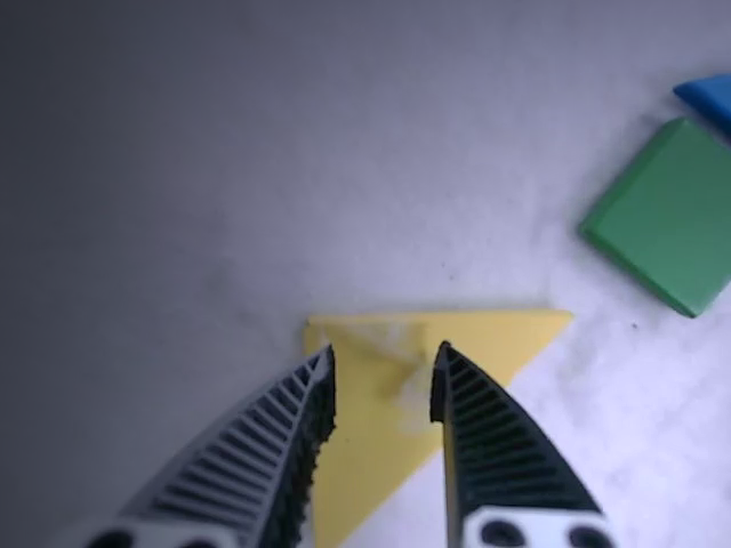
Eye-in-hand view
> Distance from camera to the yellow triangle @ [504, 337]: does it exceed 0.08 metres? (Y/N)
Y
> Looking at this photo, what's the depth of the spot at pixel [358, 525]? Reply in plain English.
The z-distance from the camera to the spot at pixel [358, 525] is 0.140 metres.
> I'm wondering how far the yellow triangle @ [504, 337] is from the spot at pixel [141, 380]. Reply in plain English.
distance from the spot at pixel [141, 380] to the yellow triangle @ [504, 337] is roughly 0.100 metres
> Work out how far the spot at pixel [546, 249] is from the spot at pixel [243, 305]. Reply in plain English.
The spot at pixel [243, 305] lies at a distance from the spot at pixel [546, 249] of about 0.081 metres.
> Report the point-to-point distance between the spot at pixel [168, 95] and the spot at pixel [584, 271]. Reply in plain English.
In the real scene, the spot at pixel [168, 95] and the spot at pixel [584, 271] are separated by 0.117 metres, point to point.
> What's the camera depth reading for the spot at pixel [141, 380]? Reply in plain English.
The z-distance from the camera to the spot at pixel [141, 380] is 0.146 metres.
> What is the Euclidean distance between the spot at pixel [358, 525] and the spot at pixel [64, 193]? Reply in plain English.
The straight-line distance between the spot at pixel [358, 525] and the spot at pixel [64, 193] is 0.120 metres.
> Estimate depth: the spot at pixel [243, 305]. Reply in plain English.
Along the camera's viewing axis, the spot at pixel [243, 305] is 0.141 metres out.
